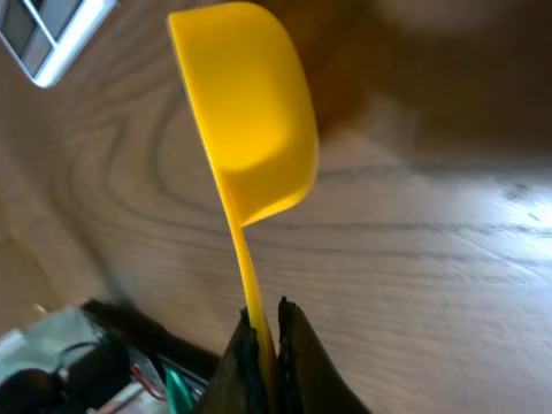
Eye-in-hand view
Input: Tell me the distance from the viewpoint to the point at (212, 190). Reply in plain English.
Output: I'd say 19.7 cm.
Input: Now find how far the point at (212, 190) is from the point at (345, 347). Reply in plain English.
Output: The distance is about 10.3 cm.
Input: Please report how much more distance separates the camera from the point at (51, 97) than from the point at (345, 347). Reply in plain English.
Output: About 11.5 cm further away.
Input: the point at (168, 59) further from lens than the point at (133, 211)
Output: no
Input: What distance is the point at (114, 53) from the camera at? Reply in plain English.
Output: 20.0 cm from the camera.
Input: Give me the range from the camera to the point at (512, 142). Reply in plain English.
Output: The camera is 9.4 cm from the point at (512, 142).
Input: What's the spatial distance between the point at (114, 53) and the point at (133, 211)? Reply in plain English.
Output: Just about 12.5 cm.
